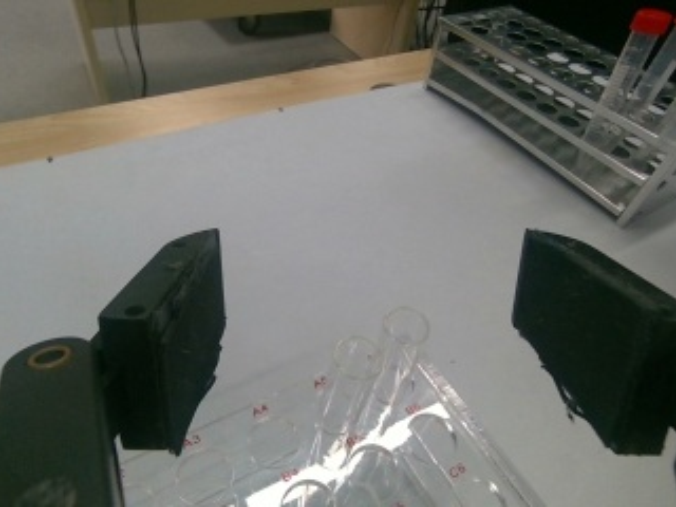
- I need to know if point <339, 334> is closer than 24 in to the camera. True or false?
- True
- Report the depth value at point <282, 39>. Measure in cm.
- 219.6 cm
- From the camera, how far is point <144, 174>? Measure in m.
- 0.346 m
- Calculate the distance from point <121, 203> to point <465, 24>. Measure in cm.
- 35.3 cm
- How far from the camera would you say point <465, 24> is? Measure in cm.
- 44.1 cm
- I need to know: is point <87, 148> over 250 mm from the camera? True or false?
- True
